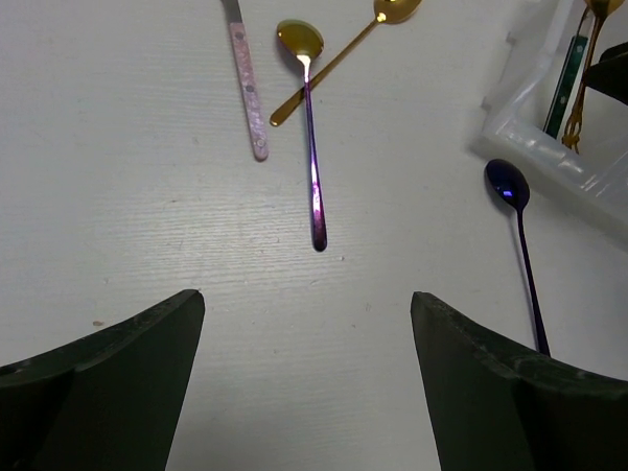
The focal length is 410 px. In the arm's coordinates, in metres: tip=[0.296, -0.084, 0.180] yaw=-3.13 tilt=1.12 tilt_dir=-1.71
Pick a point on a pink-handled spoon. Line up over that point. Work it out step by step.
Pink-handled spoon: at (248, 94)
Where the gripper would land: (247, 323)
Offset right in the picture ≈ -0.009 m
Offset up in the picture ≈ 0.182 m
Picture right, in the arm's axes = (cos(yaw), sin(yaw)) = (cos(-3.13), sin(-3.13)) = (-1.000, -0.012)
Picture up, in the arm's axes = (-sin(yaw), cos(yaw)) = (0.012, -1.000)
Move = offset right × picture right + offset up × picture up = -0.009 × (-1.000, -0.012) + 0.182 × (0.012, -1.000) = (0.011, -0.182) m
Goal = tip + move = (0.296, -0.084) + (0.011, -0.182) = (0.307, -0.266) m
Distance to move = √(0.011² + (-0.182)²) = 0.182 m
Already lined up (within 0.02 m)? 0.182 ≥ 0.02, so no
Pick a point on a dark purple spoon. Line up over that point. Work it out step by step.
Dark purple spoon: at (508, 184)
Where the gripper would land: (247, 323)
Offset right in the picture ≈ 0.232 m
Offset up in the picture ≈ 0.129 m
Picture right, in the arm's axes = (cos(yaw), sin(yaw)) = (cos(-3.13), sin(-3.13)) = (-1.000, -0.012)
Picture up, in the arm's axes = (-sin(yaw), cos(yaw)) = (0.012, -1.000)
Move = offset right × picture right + offset up × picture up = 0.232 × (-1.000, -0.012) + 0.129 × (0.012, -1.000) = (-0.230, -0.132) m
Goal = tip + move = (0.296, -0.084) + (-0.230, -0.132) = (0.066, -0.216) m
Distance to move = √((-0.230)² + (-0.132)²) = 0.265 m
Already lined up (within 0.02 m)? 0.265 ≥ 0.02, so no
